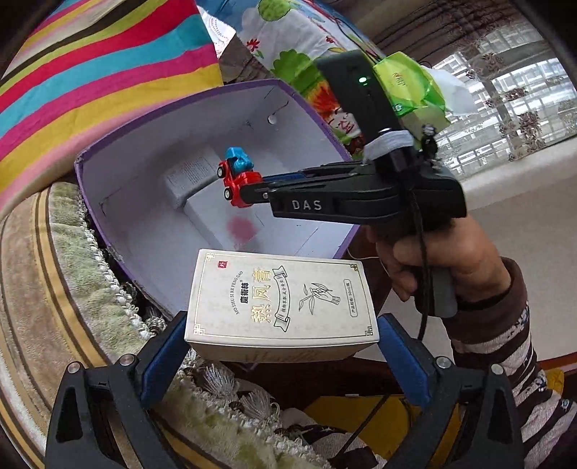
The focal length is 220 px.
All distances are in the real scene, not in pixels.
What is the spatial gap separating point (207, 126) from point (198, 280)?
0.827 feet

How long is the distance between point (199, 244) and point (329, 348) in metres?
0.215

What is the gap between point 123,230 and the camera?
8.39 inches

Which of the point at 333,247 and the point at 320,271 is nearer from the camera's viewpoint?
the point at 320,271

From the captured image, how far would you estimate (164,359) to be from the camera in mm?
75

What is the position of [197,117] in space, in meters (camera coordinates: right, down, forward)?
(-0.105, -0.160, 0.221)

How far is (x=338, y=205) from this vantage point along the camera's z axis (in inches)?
4.22

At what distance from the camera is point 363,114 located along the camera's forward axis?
9.1cm

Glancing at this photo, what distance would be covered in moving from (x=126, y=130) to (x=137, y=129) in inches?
0.57

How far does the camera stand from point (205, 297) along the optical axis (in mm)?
97

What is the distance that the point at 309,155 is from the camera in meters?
0.332

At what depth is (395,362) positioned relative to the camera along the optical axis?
0.082m

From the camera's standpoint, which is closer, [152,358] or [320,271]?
[152,358]

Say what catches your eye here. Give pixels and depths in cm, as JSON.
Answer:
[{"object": "tea carton", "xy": [281, 299], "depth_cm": 10.3}]

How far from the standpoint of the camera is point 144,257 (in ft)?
0.733

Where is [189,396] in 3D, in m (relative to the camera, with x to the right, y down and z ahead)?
(-0.051, 0.079, 0.093)

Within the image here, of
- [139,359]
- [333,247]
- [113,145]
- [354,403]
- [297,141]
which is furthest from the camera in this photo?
[354,403]

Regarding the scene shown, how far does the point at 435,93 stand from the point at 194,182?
355 millimetres
